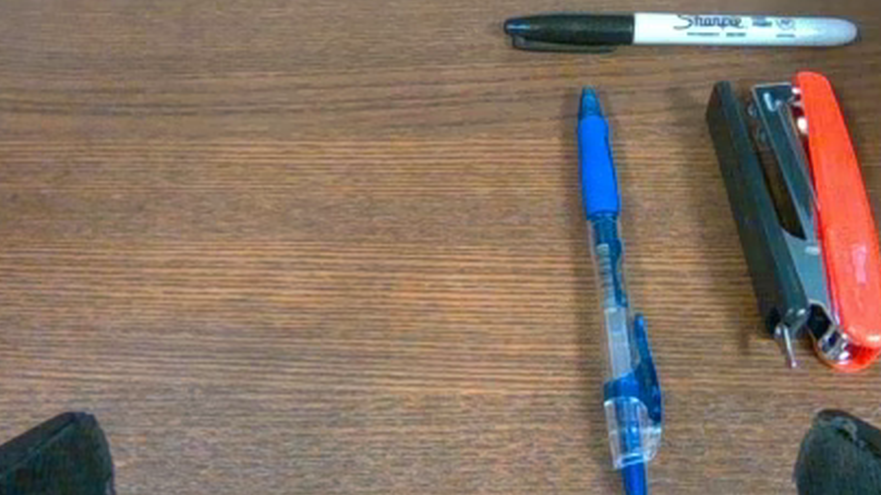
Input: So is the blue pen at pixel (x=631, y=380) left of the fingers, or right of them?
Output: right
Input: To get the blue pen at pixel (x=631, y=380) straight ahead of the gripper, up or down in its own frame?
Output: down
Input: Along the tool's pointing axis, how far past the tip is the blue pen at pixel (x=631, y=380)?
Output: 87 mm
